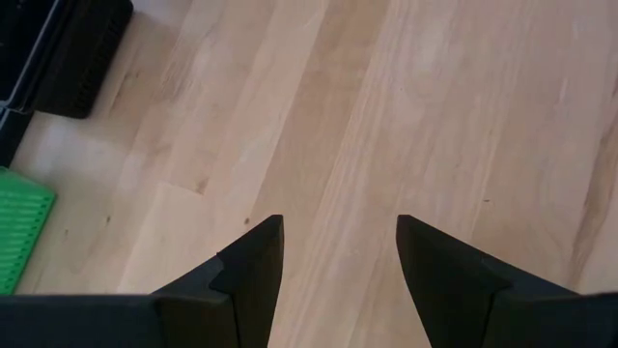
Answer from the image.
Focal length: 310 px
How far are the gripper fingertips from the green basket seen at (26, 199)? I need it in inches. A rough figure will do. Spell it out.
Twelve inches.
